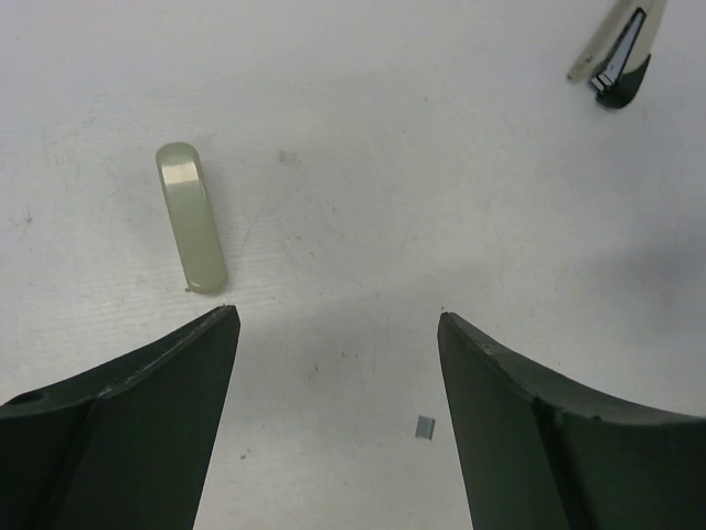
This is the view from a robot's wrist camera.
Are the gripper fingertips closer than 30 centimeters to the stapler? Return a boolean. False
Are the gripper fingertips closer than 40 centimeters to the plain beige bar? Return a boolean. True
